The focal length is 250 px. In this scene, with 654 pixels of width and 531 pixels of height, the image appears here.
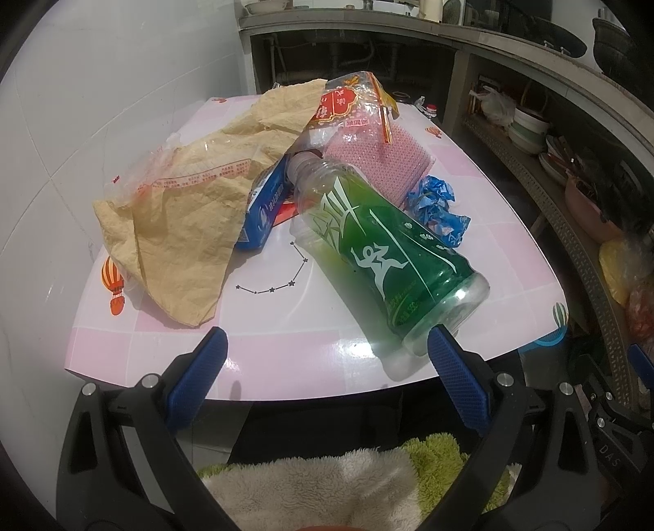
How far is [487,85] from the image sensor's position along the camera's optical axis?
2.400 ft

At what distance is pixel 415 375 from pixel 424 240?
9.8 centimetres

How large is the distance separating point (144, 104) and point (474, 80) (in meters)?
1.18

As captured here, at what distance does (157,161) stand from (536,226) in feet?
3.04

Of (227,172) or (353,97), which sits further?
(353,97)

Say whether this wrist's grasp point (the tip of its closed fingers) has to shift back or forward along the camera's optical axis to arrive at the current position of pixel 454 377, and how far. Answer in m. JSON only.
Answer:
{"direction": "back", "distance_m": 0.050}

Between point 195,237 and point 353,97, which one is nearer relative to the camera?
point 195,237

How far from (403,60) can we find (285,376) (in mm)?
1624

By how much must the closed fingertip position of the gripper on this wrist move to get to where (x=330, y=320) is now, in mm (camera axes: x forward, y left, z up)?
(62, -2, -11)

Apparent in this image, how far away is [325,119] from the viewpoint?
0.761 feet

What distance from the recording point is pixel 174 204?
176 mm

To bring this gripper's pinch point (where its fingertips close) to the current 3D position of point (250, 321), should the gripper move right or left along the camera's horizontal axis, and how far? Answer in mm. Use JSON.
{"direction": "left", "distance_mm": 63}

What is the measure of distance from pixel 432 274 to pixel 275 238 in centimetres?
16.0

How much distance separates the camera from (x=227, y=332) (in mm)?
184

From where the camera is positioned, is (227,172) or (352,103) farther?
(352,103)

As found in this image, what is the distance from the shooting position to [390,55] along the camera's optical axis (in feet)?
3.43

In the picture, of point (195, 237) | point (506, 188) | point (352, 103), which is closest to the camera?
point (195, 237)

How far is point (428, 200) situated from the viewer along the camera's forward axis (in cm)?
24.0

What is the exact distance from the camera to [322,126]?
9.17 inches

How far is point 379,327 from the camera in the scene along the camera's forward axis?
0.19 m

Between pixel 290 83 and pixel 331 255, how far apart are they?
64.60 inches

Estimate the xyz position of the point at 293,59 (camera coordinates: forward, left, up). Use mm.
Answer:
(1211, 225, 1301)

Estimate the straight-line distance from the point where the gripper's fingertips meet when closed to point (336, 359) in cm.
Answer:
5.6

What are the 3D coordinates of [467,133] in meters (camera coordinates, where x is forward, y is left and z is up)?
(0.958, -0.669, 0.620)

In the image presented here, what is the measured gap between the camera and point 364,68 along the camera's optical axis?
1.15 metres

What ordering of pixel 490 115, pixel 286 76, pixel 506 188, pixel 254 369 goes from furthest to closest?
pixel 286 76 → pixel 506 188 → pixel 490 115 → pixel 254 369

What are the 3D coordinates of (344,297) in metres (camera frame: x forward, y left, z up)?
(0.205, -0.013, -0.029)
